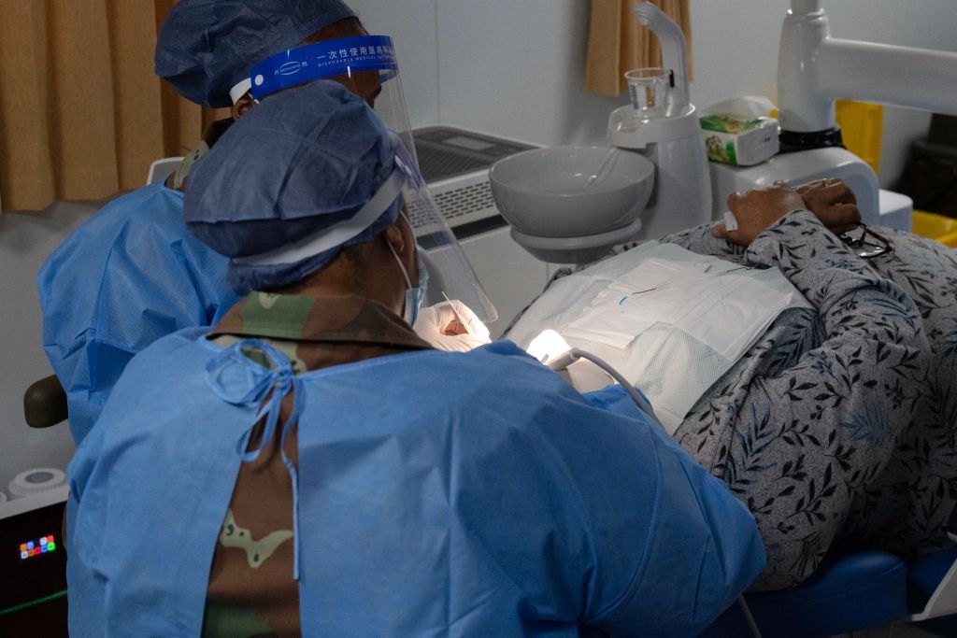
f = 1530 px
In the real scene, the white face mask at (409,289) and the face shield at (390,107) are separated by 0.45 m, point to point.
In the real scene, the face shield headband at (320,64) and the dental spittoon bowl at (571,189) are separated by 0.68 m, point to point.
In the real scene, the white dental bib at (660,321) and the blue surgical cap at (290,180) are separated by 0.61 m, point to point.
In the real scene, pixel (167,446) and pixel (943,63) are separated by 1.39 m, point to point.
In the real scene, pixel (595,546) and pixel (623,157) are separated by 1.10 m, point to point.
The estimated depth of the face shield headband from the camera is 1.78 m.
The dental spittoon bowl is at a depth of 2.36 m.
